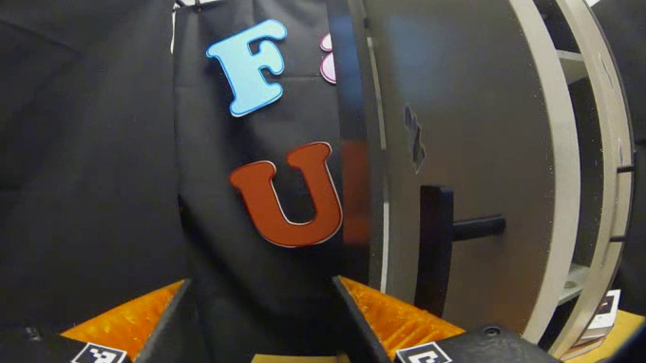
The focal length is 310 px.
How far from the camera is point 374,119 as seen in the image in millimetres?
333

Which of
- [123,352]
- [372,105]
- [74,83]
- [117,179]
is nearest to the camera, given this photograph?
[123,352]

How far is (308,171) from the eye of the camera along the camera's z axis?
90.3 cm

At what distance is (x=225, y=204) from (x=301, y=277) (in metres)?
0.365

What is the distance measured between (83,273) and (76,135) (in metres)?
0.351

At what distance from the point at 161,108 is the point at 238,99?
0.249 m

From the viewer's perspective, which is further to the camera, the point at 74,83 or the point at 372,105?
the point at 74,83

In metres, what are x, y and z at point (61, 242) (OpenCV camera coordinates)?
(-0.521, 0.166, 0.448)

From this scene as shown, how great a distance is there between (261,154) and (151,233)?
1.396ft

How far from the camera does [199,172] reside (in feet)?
2.955

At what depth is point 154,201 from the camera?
0.768 m

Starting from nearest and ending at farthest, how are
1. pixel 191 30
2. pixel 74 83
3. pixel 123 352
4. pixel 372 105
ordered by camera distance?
1. pixel 123 352
2. pixel 372 105
3. pixel 74 83
4. pixel 191 30

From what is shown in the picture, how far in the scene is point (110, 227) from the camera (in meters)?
0.594

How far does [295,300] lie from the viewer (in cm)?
96.7

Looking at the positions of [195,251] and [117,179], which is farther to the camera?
[195,251]

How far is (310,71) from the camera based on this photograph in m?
0.914

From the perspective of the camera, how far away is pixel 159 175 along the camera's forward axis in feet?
2.591

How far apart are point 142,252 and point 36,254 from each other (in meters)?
0.328

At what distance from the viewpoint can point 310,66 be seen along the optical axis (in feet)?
2.996

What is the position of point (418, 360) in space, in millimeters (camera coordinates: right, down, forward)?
(31, 61, 74)

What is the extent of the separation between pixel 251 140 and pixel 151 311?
2.814 feet

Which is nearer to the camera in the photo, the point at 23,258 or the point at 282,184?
the point at 23,258

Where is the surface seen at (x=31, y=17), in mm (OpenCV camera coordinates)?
(-554, -351, 300)
